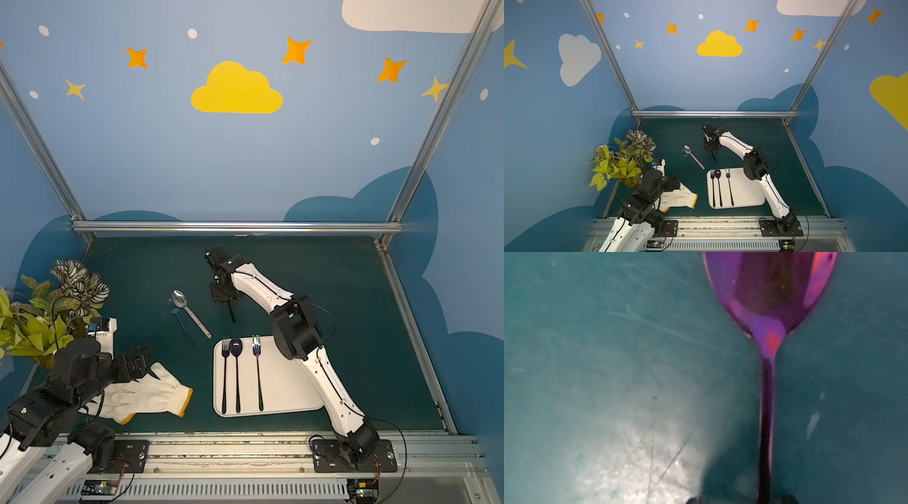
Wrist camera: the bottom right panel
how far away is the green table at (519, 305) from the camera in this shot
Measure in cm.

10.4 centimeters

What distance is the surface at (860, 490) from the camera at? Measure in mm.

93 millimeters

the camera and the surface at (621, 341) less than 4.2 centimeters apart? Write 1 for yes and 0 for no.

0

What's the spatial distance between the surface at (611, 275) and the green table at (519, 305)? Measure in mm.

37 millimeters

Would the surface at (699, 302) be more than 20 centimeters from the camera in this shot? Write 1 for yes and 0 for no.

0

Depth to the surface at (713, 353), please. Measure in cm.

9.5 centimeters

